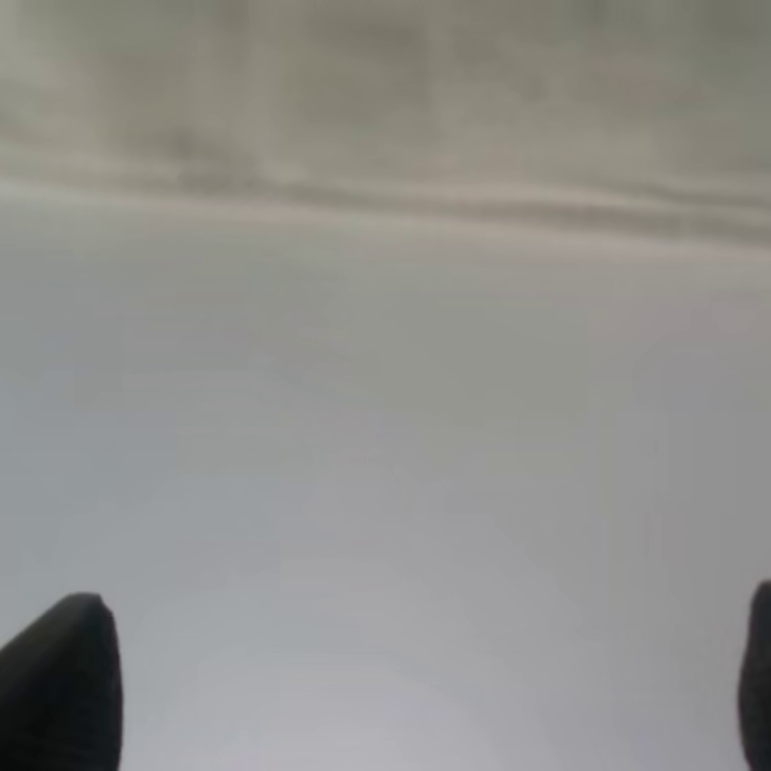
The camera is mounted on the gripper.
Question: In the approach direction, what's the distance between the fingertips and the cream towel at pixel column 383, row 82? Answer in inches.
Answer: 2.4 in.

